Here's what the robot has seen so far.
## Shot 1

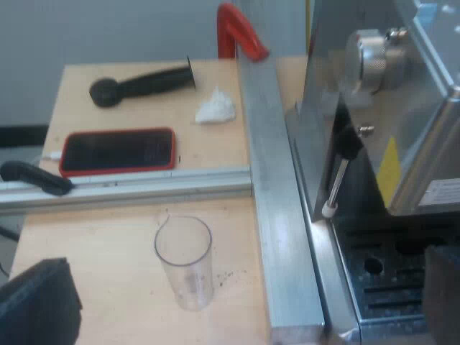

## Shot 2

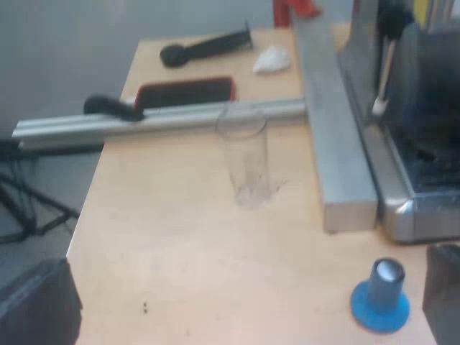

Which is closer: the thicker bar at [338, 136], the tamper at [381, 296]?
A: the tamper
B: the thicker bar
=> A
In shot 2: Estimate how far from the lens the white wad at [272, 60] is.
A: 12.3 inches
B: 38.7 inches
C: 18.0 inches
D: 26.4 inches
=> D
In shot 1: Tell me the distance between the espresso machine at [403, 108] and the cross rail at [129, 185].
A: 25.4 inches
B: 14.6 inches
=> B
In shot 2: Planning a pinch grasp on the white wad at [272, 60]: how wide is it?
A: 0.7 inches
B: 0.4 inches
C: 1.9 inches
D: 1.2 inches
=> C
